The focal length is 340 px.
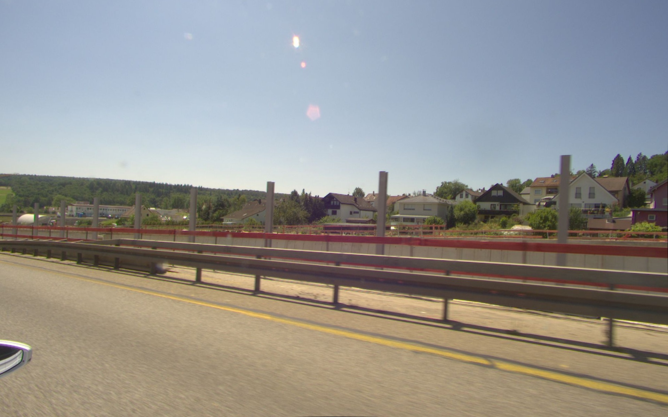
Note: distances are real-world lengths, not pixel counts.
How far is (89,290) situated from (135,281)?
103 centimetres

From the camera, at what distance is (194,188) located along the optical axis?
16.5m

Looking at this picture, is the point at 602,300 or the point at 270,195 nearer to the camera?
the point at 270,195

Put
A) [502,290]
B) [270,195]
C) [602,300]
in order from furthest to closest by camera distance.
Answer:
[502,290] > [602,300] > [270,195]

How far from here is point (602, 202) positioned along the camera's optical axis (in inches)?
2527

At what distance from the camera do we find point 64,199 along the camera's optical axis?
80.6ft

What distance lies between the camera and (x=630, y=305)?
23546 mm

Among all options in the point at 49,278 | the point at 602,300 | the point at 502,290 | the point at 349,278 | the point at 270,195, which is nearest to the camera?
the point at 49,278

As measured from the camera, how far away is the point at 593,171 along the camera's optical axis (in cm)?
7008

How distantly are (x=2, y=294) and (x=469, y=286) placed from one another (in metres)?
29.3

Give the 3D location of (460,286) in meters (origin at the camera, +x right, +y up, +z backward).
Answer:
(10.91, -5.96, -29.66)

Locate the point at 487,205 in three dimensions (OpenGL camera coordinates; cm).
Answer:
(3422, 203, -7646)

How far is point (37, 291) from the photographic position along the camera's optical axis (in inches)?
277

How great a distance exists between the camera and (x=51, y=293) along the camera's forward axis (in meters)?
6.74

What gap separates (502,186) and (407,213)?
21786 millimetres

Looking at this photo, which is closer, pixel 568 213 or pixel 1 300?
pixel 1 300

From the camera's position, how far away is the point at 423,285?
31.3 metres

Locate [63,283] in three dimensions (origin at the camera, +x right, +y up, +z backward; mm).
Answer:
(-6265, -1531, -7897)

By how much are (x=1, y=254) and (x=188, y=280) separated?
11427 mm

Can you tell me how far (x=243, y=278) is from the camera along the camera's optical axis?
8.76 meters

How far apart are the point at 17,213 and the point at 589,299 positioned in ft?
155

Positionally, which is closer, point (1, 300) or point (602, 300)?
point (1, 300)

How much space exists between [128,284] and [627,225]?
2108 inches
